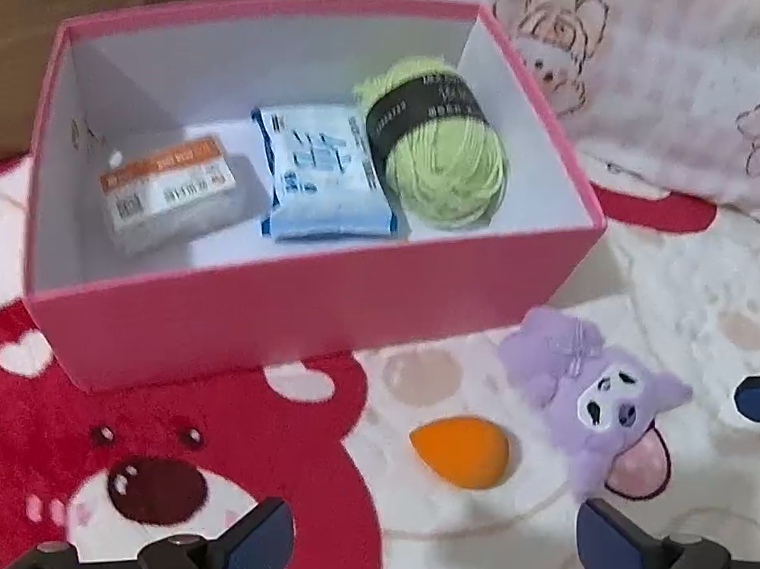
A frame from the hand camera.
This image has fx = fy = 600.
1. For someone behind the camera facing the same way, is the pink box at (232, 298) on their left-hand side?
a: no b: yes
b
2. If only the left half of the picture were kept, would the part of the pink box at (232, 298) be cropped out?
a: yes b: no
b
